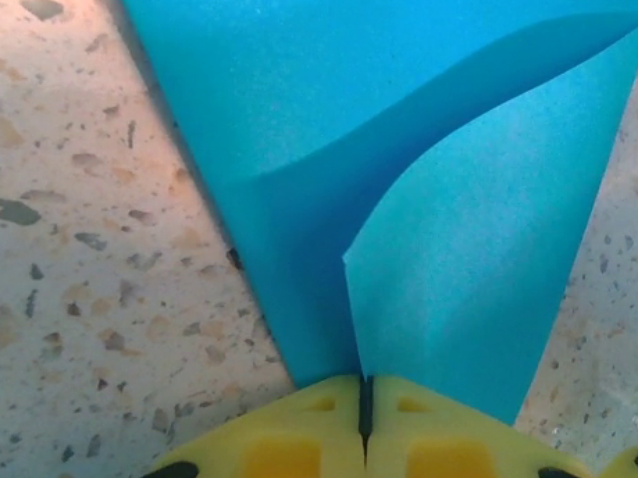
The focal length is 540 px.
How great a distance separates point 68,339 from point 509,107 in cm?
8.3

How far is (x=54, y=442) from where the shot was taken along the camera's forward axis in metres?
0.078

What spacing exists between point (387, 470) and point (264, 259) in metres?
0.036

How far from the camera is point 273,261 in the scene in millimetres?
85

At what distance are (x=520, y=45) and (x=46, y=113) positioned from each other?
0.270 feet

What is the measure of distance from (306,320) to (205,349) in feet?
0.053

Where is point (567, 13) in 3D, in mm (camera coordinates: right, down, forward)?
(51, -46, 104)

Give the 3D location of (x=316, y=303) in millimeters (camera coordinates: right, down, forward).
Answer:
(0, 10, 89)

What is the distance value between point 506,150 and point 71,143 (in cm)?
7.4

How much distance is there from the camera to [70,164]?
2.92 inches

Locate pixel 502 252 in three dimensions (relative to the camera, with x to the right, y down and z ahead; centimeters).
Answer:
(3.6, 0.3, 10.3)

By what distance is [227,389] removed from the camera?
0.087 metres

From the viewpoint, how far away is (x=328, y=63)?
8.4cm

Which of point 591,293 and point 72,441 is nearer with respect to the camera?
point 72,441

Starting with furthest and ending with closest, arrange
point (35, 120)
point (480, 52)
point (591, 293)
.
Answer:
point (591, 293) → point (480, 52) → point (35, 120)

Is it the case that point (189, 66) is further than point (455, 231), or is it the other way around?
point (455, 231)

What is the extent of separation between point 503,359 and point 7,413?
0.278 ft

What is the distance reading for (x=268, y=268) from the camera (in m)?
0.085

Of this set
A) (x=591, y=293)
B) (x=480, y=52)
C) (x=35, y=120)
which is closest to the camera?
(x=35, y=120)

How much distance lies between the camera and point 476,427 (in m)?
0.072

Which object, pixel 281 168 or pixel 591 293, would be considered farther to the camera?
pixel 591 293

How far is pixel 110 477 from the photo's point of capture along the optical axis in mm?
82

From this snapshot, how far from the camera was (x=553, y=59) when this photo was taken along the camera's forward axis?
0.104 metres
